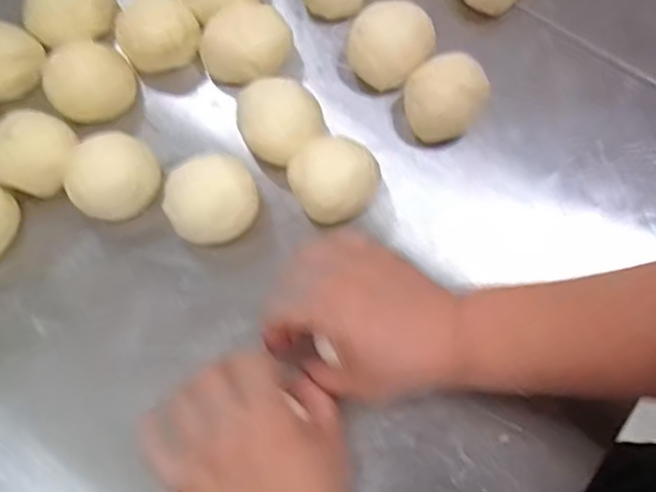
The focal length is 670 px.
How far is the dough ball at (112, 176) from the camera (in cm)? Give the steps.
Opposite edges: (63, 176), (162, 176)
True size ≈ 6.8 cm
Apparent size = 162 − 63 = 99 px
Distance from the camera = focal length × true size / apparent size = 670 × 6.8 / 99 = 46.0 cm
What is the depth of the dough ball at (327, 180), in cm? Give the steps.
Opposite edges: (286, 179), (380, 179)
True size ≈ 6.4 cm
Apparent size = 380 − 286 = 94 px
Distance from the camera = focal length × true size / apparent size = 670 × 6.4 / 94 = 45.6 cm
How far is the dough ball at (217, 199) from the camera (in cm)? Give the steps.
Opposite edges: (161, 200), (260, 200)
True size ≈ 6.7 cm
Apparent size = 260 − 161 = 99 px
Distance from the camera = focal length × true size / apparent size = 670 × 6.7 / 99 = 45.3 cm
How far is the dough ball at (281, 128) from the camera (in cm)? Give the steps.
Opposite edges: (250, 83), (302, 146)
True size ≈ 5.8 cm
Apparent size = √((302 − 250)² + (146 − 83)²) = 82 px
Distance from the camera = focal length × true size / apparent size = 670 × 5.8 / 82 = 47.4 cm
